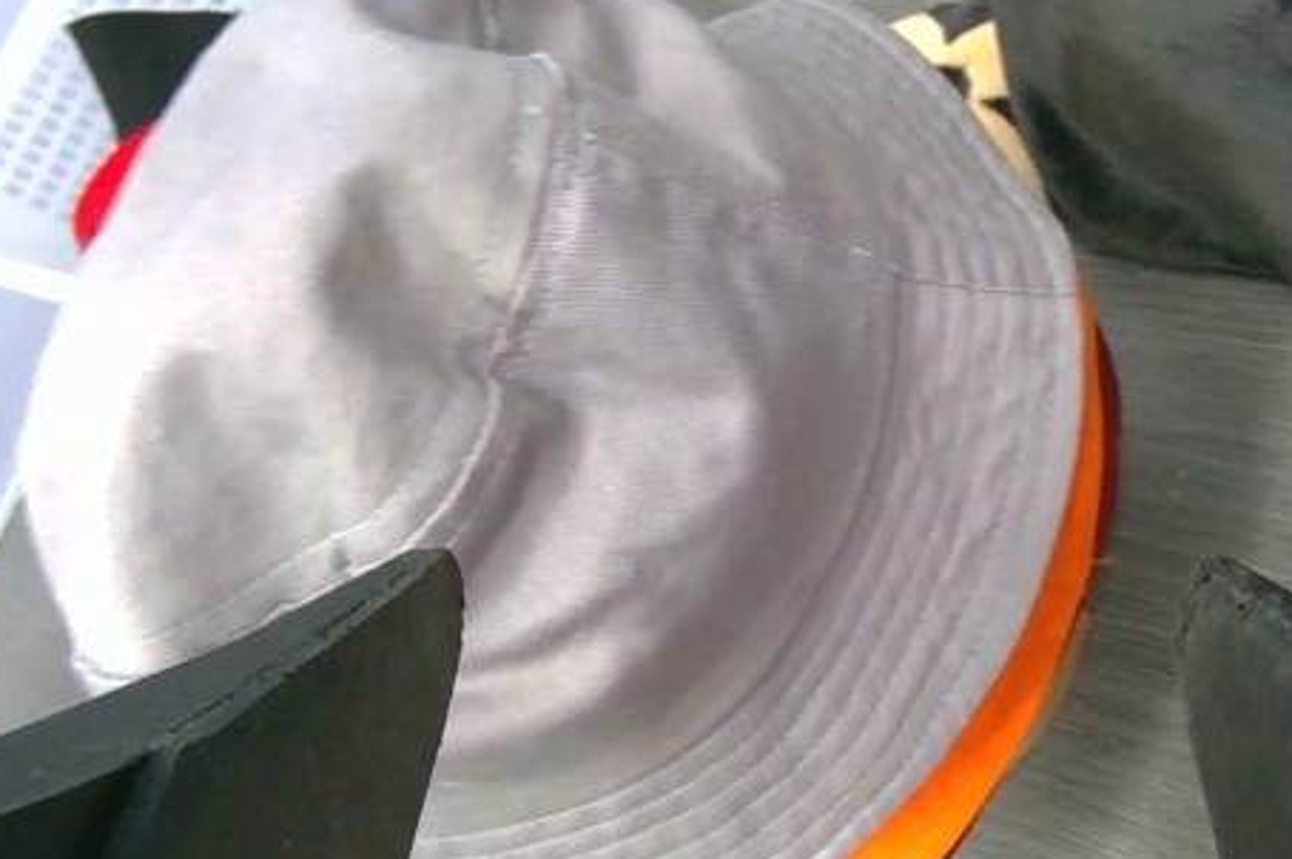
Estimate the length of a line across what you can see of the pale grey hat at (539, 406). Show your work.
True size ≈ 18.6 cm
Edge pixels: (199, 67), (918, 785)
Size in pixels = √((918 − 199)² + (785 − 67)²) = 1016 px
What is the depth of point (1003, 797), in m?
0.379
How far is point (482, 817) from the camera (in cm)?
23.8
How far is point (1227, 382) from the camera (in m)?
0.394
